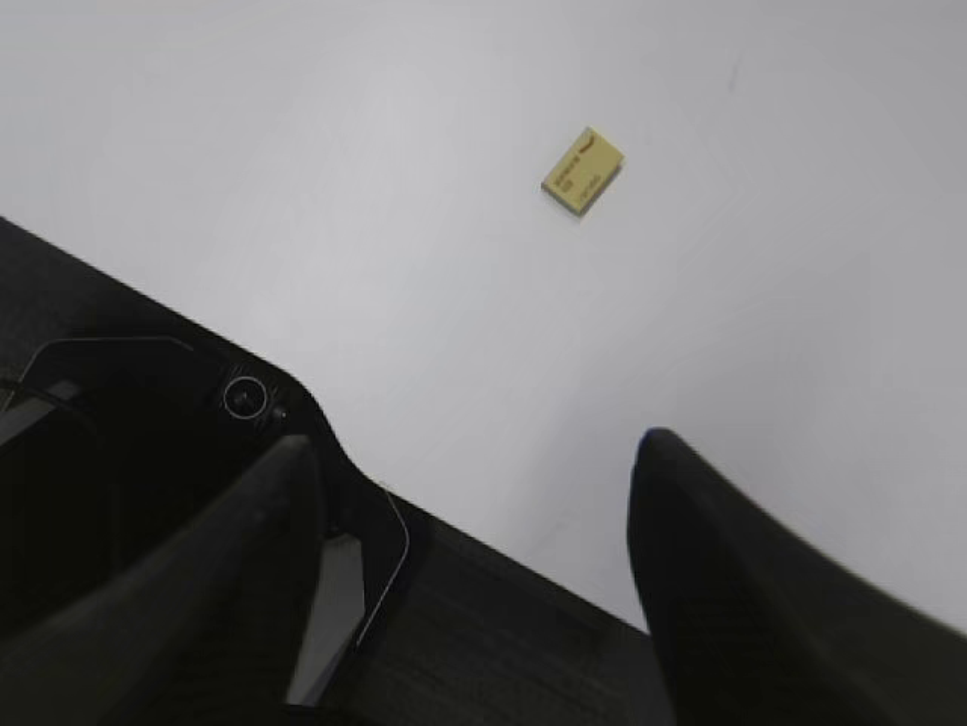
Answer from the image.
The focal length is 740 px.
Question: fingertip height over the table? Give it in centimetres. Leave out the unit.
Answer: 20.9

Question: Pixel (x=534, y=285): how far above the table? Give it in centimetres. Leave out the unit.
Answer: 0.0

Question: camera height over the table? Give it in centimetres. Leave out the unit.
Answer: 33.1

